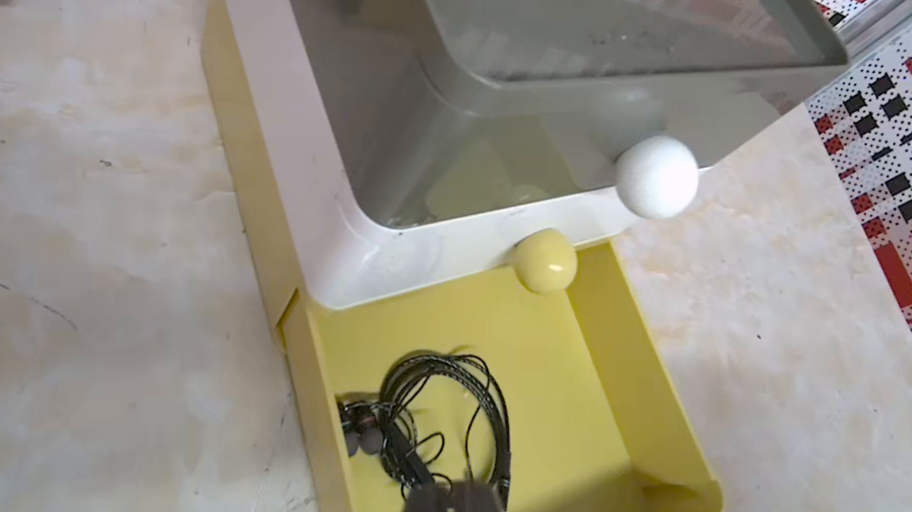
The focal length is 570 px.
**Estimate the distance that separates the yellow knob located at [542, 256] and the white knob located at [659, 175].
A. 0.155 metres B. 0.015 metres C. 0.033 metres D. 0.072 metres**
D

**Depth of the yellow knob located at [542, 256] from the viewer?
A. 0.248 metres B. 0.056 metres C. 0.092 metres D. 0.151 metres**
A

**gripper aperture needed for the white knob located at [659, 175]?
A. 0.006 metres B. 0.027 metres C. 0.013 metres D. 0.055 metres**
B

